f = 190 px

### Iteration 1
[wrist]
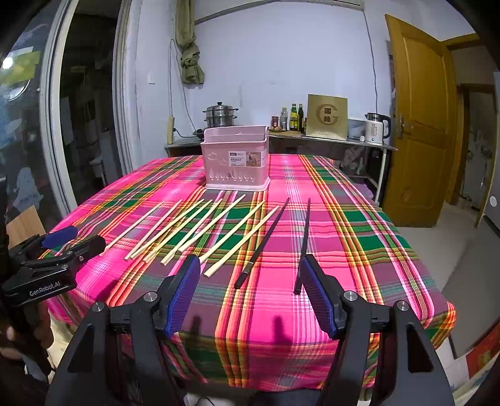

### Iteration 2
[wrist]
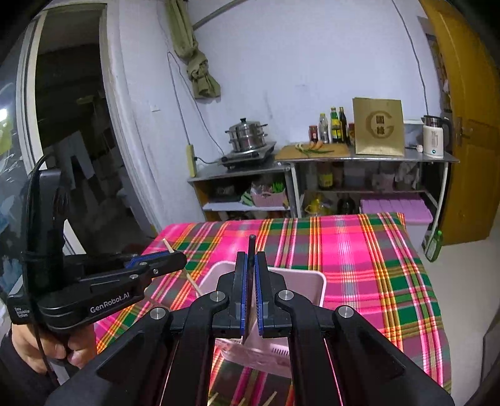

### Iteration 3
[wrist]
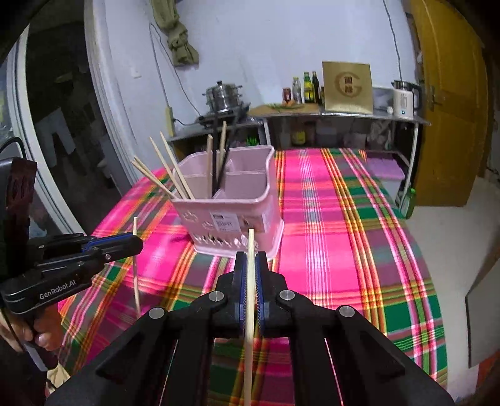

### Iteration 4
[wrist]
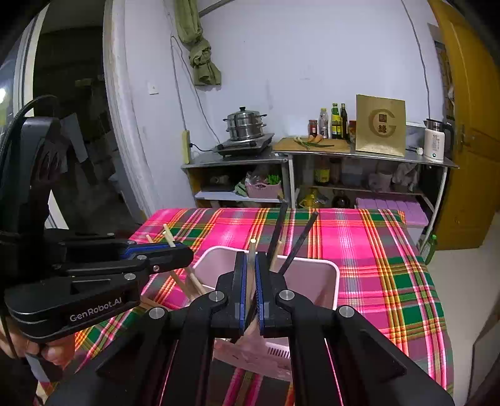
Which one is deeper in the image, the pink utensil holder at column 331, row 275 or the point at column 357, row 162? point at column 357, row 162
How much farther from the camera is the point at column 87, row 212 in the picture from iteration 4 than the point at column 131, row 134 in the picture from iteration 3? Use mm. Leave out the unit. 1281
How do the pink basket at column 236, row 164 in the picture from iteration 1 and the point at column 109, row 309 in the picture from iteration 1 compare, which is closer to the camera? point at column 109, row 309 in the picture from iteration 1
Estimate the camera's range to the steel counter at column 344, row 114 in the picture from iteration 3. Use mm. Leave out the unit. 892
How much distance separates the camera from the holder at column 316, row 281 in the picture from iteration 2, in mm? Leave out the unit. 203
